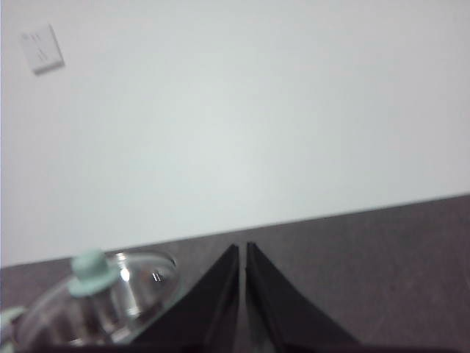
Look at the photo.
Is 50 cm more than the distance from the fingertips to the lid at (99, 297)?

yes

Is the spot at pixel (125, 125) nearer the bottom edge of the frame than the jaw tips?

no

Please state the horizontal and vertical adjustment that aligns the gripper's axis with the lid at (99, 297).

14.4 cm left; 16.6 cm down

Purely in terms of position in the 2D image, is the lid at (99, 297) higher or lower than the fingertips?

lower

